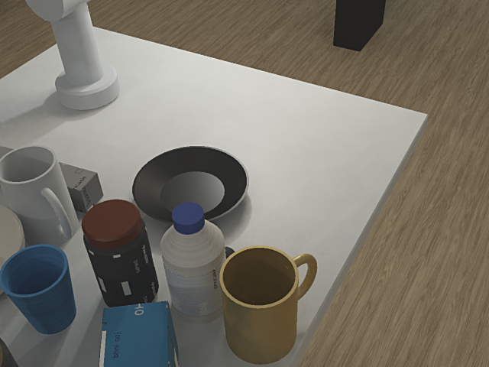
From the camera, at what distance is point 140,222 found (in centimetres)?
55.6

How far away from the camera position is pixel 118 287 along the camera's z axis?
575mm

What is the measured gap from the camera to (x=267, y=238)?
683 mm

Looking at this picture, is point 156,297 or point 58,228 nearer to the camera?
point 156,297

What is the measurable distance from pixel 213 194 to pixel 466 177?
117.1 centimetres

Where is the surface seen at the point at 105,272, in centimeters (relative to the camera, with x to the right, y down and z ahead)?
(-13.8, 8.8, 56.2)

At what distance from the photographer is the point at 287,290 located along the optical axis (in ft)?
1.866

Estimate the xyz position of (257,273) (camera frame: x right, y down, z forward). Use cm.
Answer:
(1.4, 9.1, 57.5)

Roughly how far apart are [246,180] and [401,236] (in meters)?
0.903

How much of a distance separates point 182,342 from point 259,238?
16.2 centimetres

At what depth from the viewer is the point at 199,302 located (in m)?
0.571

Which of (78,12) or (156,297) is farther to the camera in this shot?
(78,12)

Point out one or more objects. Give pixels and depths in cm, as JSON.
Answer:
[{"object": "mug", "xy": [38, 195], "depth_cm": 63.0}, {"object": "plate", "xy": [190, 182], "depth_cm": 75.7}]

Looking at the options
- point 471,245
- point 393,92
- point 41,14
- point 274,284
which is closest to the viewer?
point 274,284

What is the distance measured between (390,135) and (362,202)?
0.487ft

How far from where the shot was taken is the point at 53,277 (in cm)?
60.8

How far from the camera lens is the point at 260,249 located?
1.806 ft

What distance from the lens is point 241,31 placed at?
240.2cm
